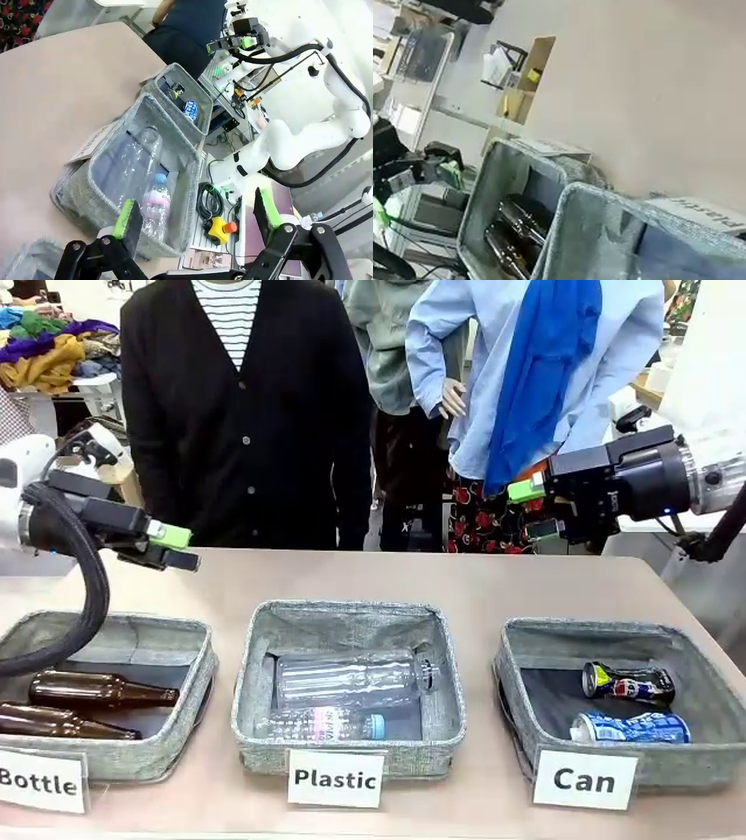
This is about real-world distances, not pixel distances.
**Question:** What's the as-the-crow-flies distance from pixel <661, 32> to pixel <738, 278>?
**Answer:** Roughly 376 mm.

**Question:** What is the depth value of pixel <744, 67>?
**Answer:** Roughly 521 mm.

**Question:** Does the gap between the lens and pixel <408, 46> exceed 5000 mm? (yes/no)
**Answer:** No.

